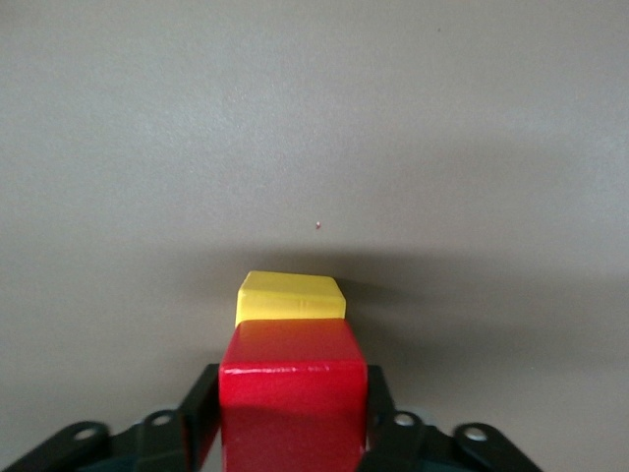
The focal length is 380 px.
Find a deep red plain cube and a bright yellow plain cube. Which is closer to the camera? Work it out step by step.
Deep red plain cube: pixel (293, 394), depth ~ 12.0 cm
Bright yellow plain cube: pixel (290, 298), depth ~ 16.0 cm
Comparison: 12.0 < 16.0
Closer to the camera: deep red plain cube
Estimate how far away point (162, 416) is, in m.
0.114
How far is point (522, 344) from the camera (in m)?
0.226
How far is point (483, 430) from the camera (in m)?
0.105
